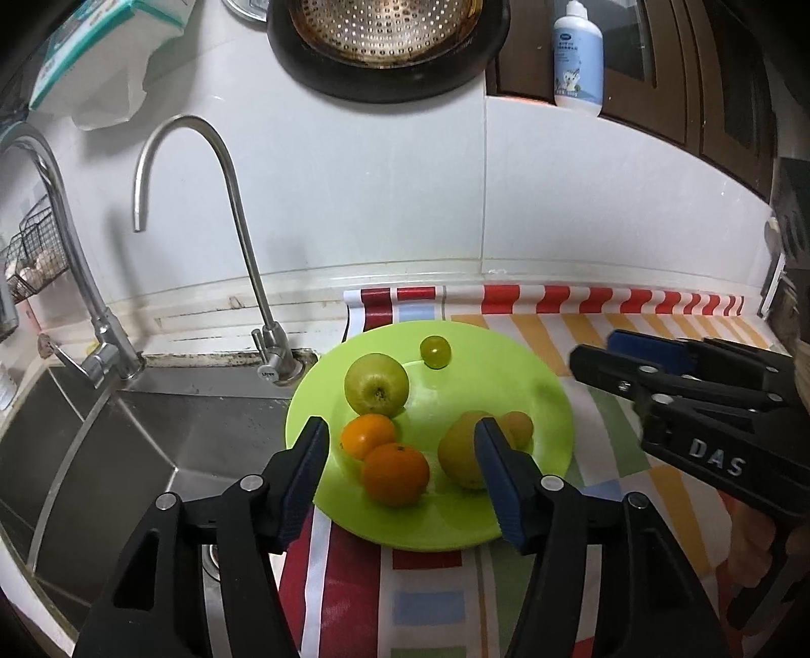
ok so the green apple and the yellow pear-like fruit, which one is further away from the camera in this shot
For the green apple versus the yellow pear-like fruit, the deeper object is the green apple.
How wide does the hand have to open to take the small green grape?
The width of the small green grape is 2.8 centimeters.
Order the striped multicolour tablecloth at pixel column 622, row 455 and the stainless steel sink by distance to the camera: which is closest?
Looking at the striped multicolour tablecloth and the stainless steel sink, the camera sits closer to the striped multicolour tablecloth.
What's the depth to the round lime-green plastic plate?
The z-distance from the camera to the round lime-green plastic plate is 25.1 centimeters.
